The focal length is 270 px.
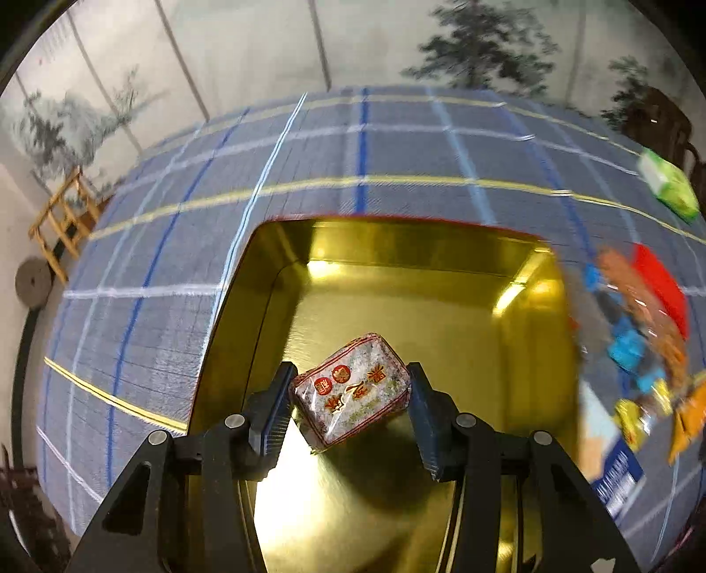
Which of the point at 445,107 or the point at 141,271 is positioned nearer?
the point at 141,271

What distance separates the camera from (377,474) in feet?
0.405

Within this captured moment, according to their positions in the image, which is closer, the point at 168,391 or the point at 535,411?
the point at 535,411

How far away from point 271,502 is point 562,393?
167 millimetres

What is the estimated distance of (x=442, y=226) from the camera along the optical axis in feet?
0.436

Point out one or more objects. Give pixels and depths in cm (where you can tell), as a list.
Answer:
- green pack (668,189)
- plaid cloth (176,247): 22.3 cm
- open tin (397,273): 17.5 cm
- small wrapped snack (353,389): 10.5 cm

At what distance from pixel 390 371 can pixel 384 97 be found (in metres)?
0.392

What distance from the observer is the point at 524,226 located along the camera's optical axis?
7.27 inches

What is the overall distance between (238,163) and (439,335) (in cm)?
28.8

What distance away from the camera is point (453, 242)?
0.142 m

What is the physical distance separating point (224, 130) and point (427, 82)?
742mm

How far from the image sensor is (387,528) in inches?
4.23

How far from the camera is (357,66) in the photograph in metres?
0.652

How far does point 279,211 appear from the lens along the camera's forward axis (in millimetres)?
221

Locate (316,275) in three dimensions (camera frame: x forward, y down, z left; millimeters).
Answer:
(182, -16, 23)

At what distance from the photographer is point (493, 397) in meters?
0.133

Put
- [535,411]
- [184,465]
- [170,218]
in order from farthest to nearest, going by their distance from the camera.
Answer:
[170,218], [535,411], [184,465]

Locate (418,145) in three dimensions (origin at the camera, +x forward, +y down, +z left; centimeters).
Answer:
(24.7, -16.3, -7.0)
